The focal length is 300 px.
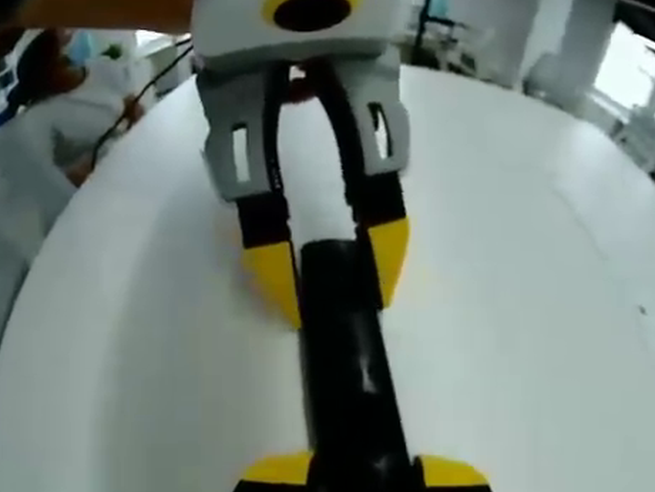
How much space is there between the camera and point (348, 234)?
209 millimetres

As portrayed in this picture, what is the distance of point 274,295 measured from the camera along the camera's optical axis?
146 mm

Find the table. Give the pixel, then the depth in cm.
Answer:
(546,313), 16.5 cm

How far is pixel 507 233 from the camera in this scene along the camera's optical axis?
219 millimetres

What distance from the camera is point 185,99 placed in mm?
460

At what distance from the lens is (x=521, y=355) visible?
0.144 m

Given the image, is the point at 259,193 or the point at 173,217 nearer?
the point at 259,193

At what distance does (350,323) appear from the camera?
13.8 centimetres

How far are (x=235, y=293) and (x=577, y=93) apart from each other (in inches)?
105.76

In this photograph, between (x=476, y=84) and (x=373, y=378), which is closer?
(x=373, y=378)

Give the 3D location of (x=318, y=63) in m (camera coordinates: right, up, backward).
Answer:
(-0.007, 0.088, -0.126)

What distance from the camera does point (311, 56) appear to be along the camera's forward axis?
0.114 metres

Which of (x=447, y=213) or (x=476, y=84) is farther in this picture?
(x=476, y=84)

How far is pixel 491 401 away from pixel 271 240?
0.141 meters

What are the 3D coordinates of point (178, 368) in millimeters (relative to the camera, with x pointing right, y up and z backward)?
(-84, -63, -142)

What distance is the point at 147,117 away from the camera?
1.374ft

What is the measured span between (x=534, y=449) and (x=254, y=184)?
0.197 metres

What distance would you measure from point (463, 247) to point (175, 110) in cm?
47.2
